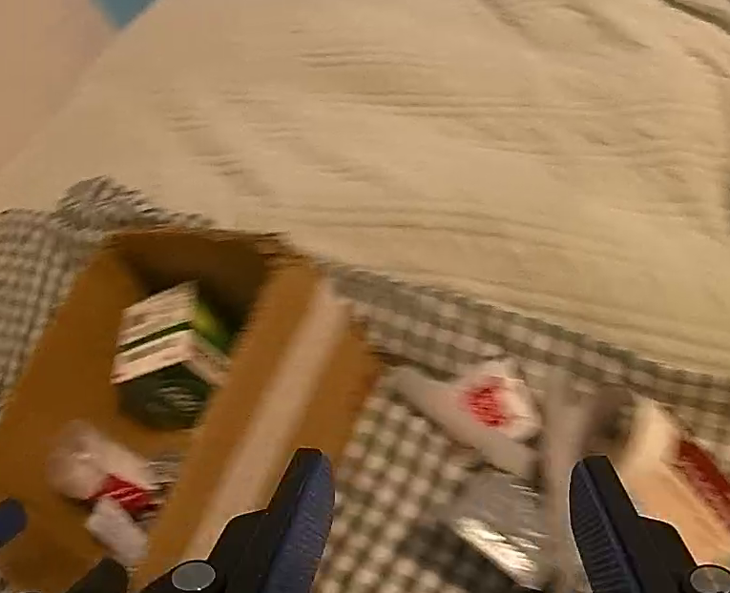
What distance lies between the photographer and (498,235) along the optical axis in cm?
43.3

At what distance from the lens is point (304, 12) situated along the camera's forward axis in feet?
2.409

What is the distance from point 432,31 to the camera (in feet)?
2.085

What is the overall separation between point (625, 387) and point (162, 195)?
0.522 meters

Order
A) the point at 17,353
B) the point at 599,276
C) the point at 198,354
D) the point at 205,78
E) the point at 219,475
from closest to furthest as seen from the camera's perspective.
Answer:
the point at 219,475
the point at 599,276
the point at 198,354
the point at 17,353
the point at 205,78

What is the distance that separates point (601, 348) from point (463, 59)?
0.370 metres

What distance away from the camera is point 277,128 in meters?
0.635

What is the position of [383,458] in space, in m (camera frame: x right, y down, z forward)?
(0.012, 0.117, 0.417)

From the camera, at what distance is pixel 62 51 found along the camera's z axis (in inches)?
34.63

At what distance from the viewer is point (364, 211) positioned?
1.654ft

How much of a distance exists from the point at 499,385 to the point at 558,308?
69 millimetres

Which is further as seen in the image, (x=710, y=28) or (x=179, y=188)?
(x=179, y=188)

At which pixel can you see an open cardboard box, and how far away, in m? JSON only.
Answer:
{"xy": [273, 380], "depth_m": 0.332}

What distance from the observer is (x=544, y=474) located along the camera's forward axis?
36.2 cm

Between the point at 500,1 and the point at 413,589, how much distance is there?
621 mm

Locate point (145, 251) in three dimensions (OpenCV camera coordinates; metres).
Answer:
(-0.179, -0.037, 0.455)

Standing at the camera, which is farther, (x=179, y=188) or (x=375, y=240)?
(x=179, y=188)

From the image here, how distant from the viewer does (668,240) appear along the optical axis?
39.2 centimetres

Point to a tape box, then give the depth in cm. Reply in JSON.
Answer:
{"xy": [693, 485], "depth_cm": 30.3}
